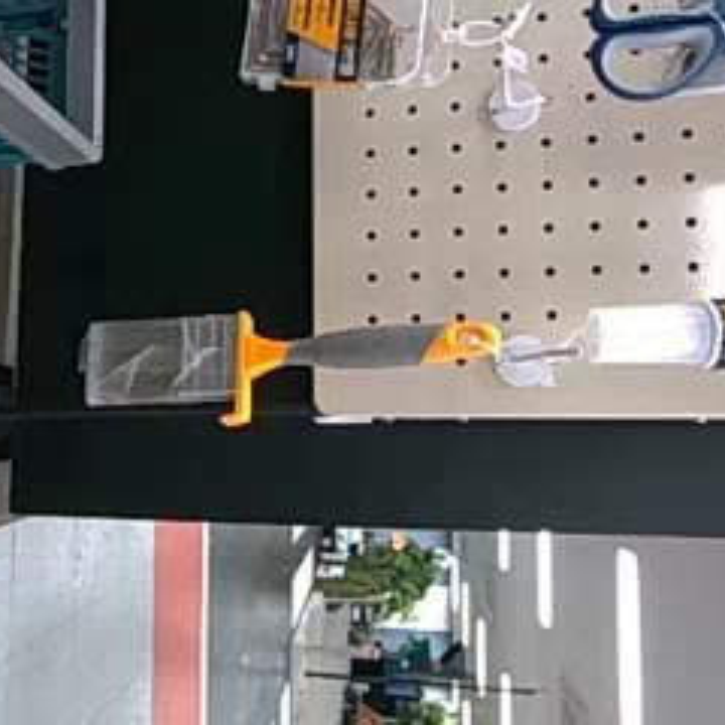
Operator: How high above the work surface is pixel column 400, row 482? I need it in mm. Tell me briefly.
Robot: Its height is 328 millimetres.
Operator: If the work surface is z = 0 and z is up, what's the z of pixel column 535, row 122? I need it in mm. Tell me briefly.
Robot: Its height is 416 millimetres.
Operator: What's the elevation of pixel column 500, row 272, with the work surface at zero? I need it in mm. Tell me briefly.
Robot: Its height is 394 millimetres.
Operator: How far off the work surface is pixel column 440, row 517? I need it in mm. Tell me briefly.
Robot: Its height is 358 millimetres.
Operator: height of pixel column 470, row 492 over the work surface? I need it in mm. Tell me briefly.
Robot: Its height is 380 millimetres.
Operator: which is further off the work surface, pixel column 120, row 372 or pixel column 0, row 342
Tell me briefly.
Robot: Pixel column 120, row 372 is higher.
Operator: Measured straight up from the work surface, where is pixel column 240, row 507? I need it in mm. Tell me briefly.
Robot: Its height is 201 millimetres.
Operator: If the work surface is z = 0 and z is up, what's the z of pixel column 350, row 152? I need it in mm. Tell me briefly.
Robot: It's 293 millimetres up.
